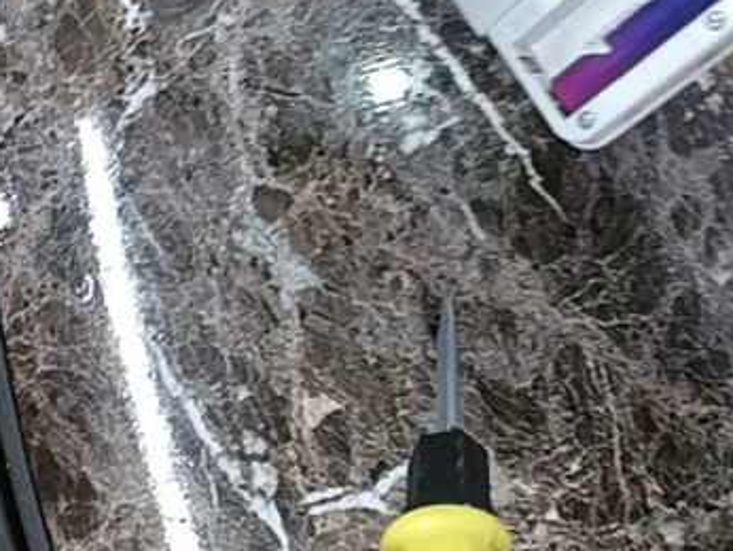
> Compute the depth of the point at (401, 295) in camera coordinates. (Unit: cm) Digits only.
28.6
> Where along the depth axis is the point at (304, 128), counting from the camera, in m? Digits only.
0.300
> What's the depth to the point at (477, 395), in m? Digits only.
0.278
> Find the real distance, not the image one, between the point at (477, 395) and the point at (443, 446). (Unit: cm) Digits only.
17.2
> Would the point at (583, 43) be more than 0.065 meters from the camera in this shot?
yes
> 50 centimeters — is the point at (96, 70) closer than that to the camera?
yes
